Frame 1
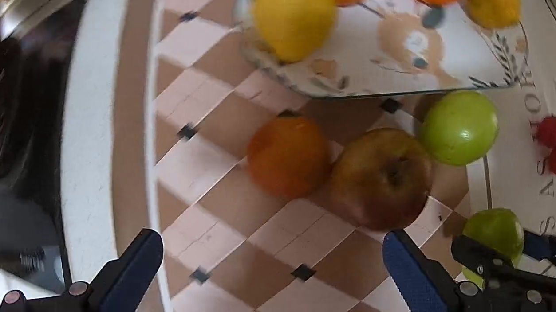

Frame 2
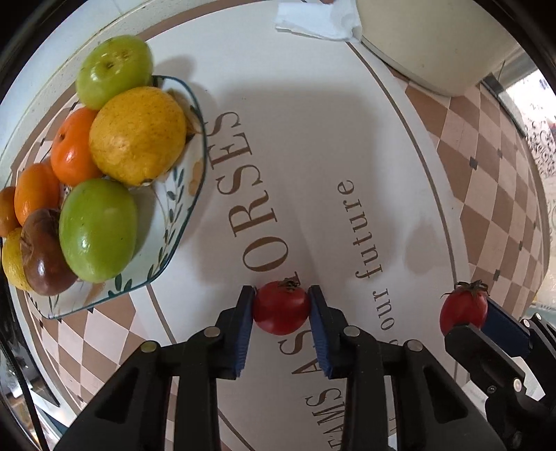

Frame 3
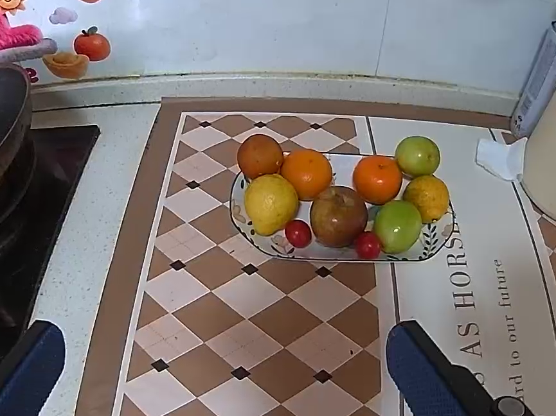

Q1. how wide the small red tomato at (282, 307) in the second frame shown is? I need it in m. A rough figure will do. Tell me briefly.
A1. 0.03m wide.

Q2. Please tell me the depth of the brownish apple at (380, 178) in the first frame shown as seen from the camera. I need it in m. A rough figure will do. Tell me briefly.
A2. About 0.14m from the camera.

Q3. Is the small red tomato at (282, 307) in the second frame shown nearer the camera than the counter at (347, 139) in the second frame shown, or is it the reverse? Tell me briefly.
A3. Pretty sure it's the small red tomato.

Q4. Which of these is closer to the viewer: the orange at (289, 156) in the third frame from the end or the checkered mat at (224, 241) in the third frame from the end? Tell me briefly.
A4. The orange is closer.

